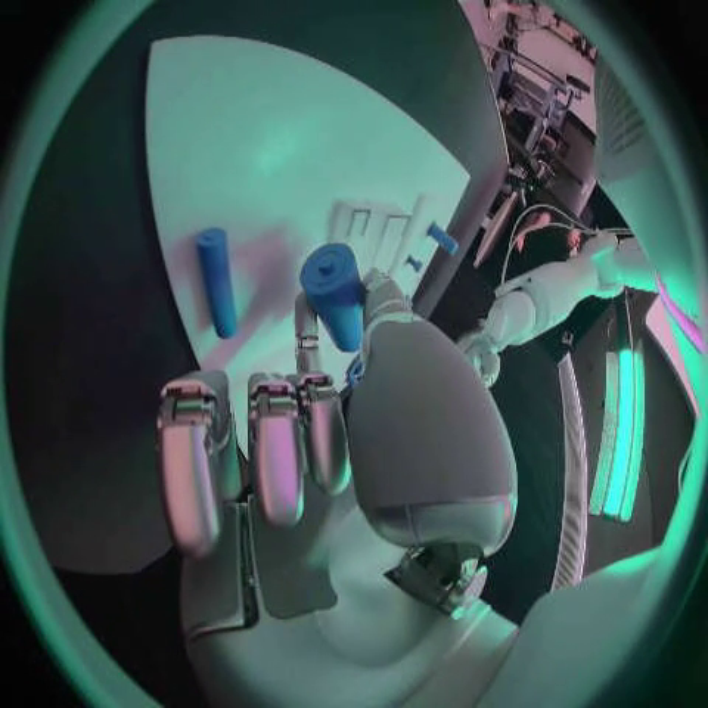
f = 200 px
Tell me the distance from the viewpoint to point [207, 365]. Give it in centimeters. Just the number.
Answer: 12
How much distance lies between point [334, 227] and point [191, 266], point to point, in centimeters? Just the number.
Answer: 10
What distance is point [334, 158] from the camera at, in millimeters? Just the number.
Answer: 97
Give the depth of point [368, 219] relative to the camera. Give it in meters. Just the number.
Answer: 0.13
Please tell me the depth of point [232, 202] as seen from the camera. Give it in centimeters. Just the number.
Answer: 8
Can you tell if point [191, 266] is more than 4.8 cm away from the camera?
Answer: Yes
